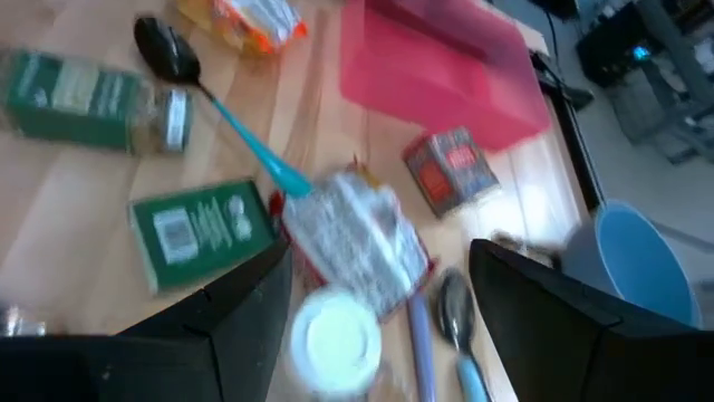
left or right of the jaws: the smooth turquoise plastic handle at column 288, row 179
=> Left.
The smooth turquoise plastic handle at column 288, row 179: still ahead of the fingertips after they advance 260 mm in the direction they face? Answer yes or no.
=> No.
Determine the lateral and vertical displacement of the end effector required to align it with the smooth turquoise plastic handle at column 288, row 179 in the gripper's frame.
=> Left 64 mm and down 30 mm.
